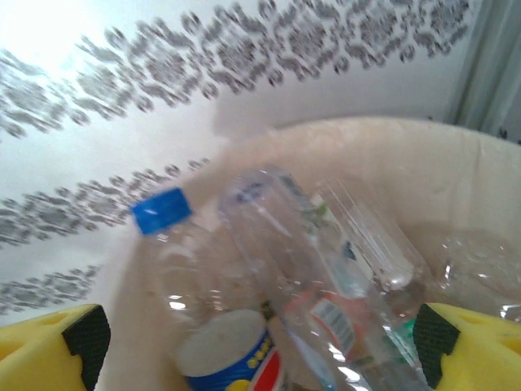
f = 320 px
the blue cap @ column 161, row 212_width: 20 mm.
the blue cap @ column 161, row 212 end-to-end length: 29 mm.
range to the blue cap @ column 161, row 212: 174 mm.
the bin @ column 423, row 172 camera distance: 245 mm.
